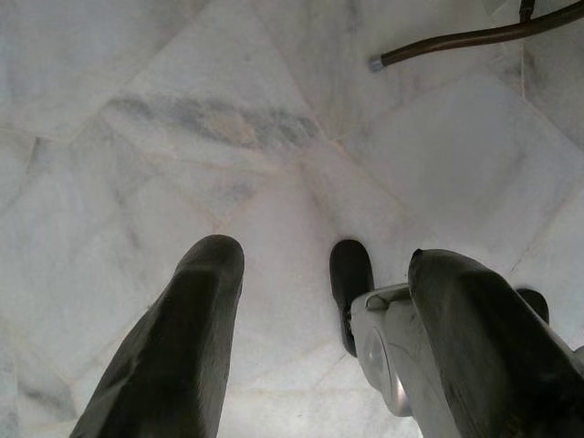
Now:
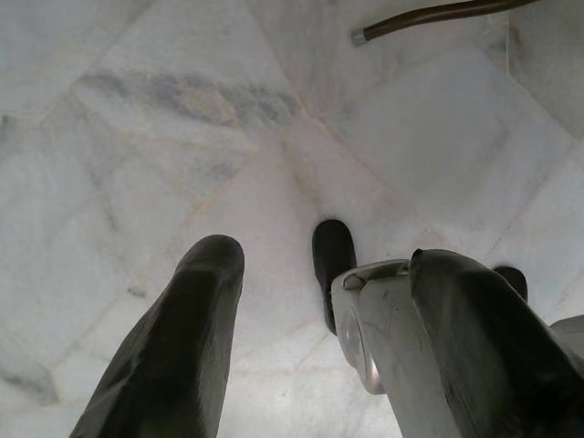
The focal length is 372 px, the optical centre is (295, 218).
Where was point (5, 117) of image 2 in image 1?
[37, 138]
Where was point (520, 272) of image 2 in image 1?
[541, 295]
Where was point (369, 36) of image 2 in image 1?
[386, 63]
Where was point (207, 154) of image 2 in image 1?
[228, 175]
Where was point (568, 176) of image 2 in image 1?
out of view
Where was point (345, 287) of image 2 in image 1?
[368, 308]
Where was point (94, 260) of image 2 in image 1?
[115, 277]
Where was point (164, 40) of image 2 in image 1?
[189, 66]
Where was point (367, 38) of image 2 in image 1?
[384, 64]
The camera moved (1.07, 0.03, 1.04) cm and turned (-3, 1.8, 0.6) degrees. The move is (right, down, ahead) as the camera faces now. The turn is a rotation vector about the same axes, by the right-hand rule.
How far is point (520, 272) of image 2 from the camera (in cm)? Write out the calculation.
Match in image 1: (541, 295)
Lens distortion: small
Corrected for the turn = (541, 295) rotated by (3, -1.8, -0.6) degrees = (523, 271)
Parallax in x = 523 − 520 = 3 px, too small to triangulate
Estimated depth ≈ 64.6 cm
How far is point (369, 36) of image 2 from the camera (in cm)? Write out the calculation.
Match in image 1: (386, 63)
Lens distortion: small
Corrected for the turn = (386, 63) rotated by (3, -1.8, -0.6) degrees = (374, 40)
Parallax in x = 374 − 369 = 5 px, too small to triangulate
Estimated depth ≈ 62.2 cm
